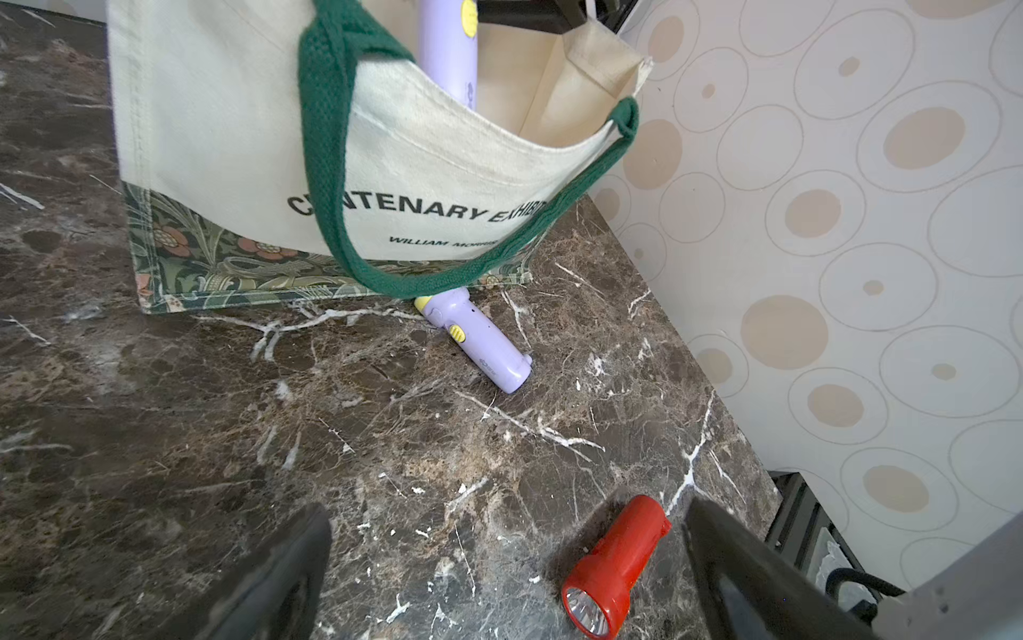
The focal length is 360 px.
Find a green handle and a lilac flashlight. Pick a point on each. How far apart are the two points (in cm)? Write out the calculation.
Green handle: pixel (342, 36), depth ≈ 11.1 cm
Lilac flashlight: pixel (449, 310), depth ≈ 31.9 cm
Gap across the image ≈ 7.4 cm
Depth gap = 31.9 - 11.1 = 20.8 cm
Straight-line distance = √(gap across the image² + depth gap²) = √(7.4² + 20.8²) = 22.1 cm
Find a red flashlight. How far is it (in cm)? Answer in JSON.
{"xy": [605, 574], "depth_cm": 26.8}
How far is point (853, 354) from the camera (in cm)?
47.2
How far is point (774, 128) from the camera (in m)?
0.487
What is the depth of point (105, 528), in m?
0.185
